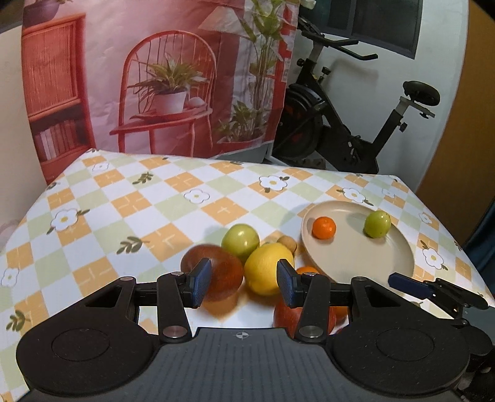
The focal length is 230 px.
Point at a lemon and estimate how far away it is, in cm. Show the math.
Pixel: (268, 268)
Endpoints: (255, 293), (278, 243)
Size in pixels = √((278 − 255)² + (293 − 243)²) = 55 px
Physical size ≈ 6.1 cm
Depth = focal length × physical size ÷ size in pixels = 230 × 6.1 ÷ 55 = 25.5 cm
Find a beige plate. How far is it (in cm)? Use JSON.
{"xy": [399, 263], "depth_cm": 30.0}
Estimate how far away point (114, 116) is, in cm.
66.0
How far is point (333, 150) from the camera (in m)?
1.257
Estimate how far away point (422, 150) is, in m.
1.061
